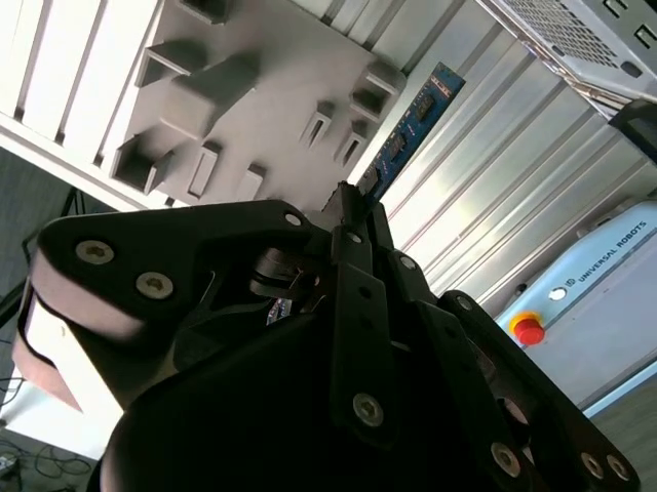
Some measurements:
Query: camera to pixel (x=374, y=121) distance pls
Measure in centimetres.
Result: 33.5 centimetres
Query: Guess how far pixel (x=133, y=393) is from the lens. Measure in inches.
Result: 2.7 inches
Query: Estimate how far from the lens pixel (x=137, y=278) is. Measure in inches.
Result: 2.9 inches
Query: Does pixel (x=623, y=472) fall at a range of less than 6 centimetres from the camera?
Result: no
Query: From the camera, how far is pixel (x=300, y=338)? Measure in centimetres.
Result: 8.4 centimetres
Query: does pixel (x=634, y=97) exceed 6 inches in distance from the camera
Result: yes
